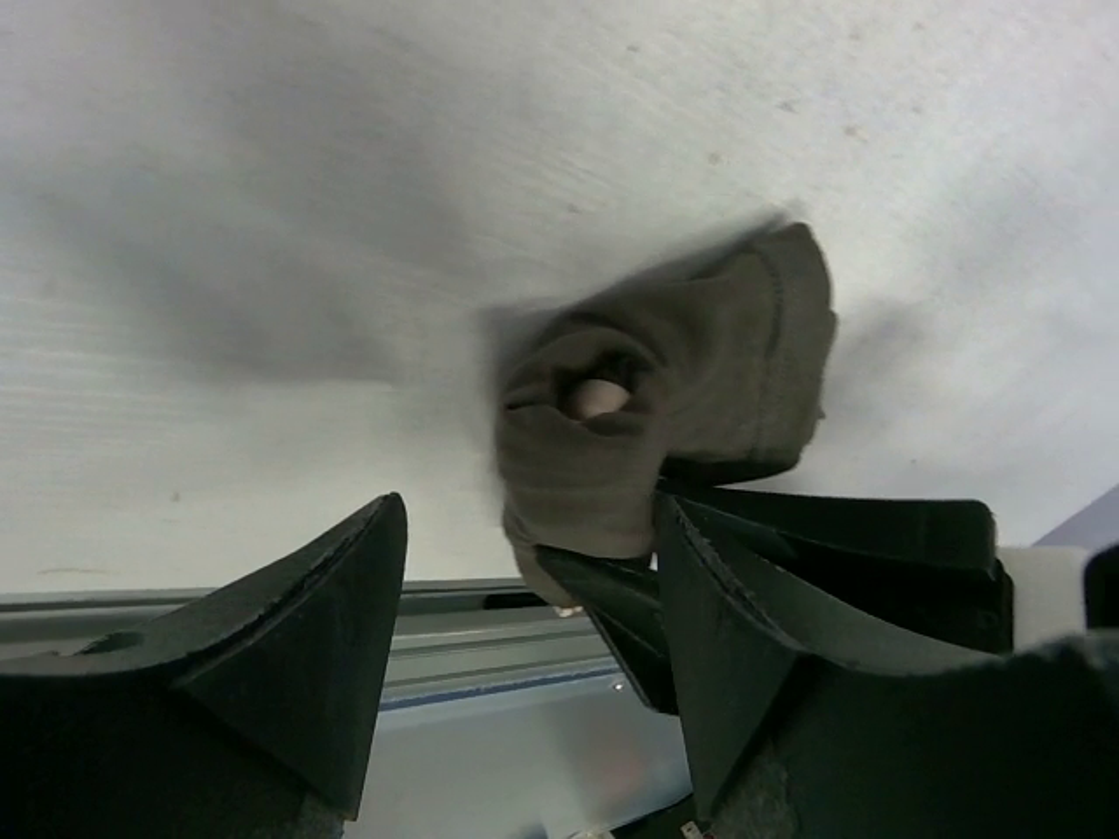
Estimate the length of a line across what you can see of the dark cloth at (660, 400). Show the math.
Real span ≈ 10.2 cm
Edge pixels: (506, 495), (829, 297)
Span in pixels = sqrt((829 - 506)^2 + (495 - 297)^2) = 379 px
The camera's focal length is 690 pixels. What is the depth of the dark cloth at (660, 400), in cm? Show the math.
Depth = focal length * real span / span in pixels = 690 * 10.2 / 379 = 18.6 cm
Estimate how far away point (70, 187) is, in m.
0.114
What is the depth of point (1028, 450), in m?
0.418
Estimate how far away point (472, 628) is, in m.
0.303
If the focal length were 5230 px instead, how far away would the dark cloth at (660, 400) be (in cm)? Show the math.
Depth = focal length * real span / span in pixels = 5230 * 10.2 / 379 = 140.8 cm
